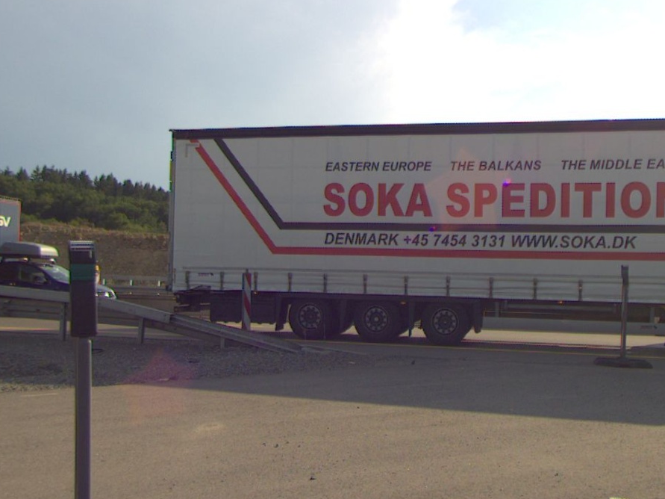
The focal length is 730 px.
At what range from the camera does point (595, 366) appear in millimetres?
10131

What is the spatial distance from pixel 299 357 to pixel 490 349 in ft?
11.4

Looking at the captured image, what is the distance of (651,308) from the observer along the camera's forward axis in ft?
43.5

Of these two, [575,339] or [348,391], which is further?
[575,339]

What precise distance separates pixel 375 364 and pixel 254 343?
2.33m

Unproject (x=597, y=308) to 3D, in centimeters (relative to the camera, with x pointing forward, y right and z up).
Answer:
(1344, 490, -104)

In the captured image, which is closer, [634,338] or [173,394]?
[173,394]

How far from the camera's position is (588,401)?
25.2 feet

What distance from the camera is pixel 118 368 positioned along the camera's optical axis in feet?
30.5

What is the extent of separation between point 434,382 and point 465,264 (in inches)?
211

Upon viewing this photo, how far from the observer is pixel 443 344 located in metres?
12.5

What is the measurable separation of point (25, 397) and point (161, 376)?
1.70 meters

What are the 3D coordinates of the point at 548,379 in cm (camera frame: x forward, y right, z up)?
(905, 269, -155)

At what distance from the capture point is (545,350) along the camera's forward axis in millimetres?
11977

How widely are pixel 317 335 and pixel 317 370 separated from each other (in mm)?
4345

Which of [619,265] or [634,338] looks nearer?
[619,265]

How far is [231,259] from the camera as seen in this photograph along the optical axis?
1469 cm

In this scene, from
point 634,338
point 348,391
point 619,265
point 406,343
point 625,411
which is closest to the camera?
point 625,411

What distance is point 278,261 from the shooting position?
567 inches

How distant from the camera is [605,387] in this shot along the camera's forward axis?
854cm

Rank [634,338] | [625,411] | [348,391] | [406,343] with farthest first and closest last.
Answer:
[634,338]
[406,343]
[348,391]
[625,411]

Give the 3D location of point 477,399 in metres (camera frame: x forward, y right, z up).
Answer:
(7.59, 1.51, -1.50)

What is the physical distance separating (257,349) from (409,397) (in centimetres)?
359
